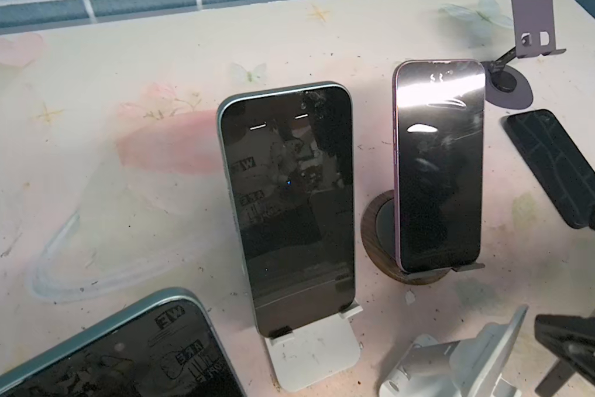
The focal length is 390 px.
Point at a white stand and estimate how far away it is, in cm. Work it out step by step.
Location: (314, 351)
Opposite edges: (273, 367), (354, 336)
Size in pixels = sqrt((354 - 273)**2 + (367 - 336)**2) = 87 px
Real size ~ 6.4 cm
Depth = focal length * real size / size in pixels = 390 * 6.4 / 87 = 28.7 cm
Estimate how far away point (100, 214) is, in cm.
32.3
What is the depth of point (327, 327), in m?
0.304
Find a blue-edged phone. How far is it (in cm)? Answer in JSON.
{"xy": [143, 375], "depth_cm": 13.6}
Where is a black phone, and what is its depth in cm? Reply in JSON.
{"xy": [439, 88], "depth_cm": 27.8}
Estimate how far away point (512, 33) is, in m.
0.575
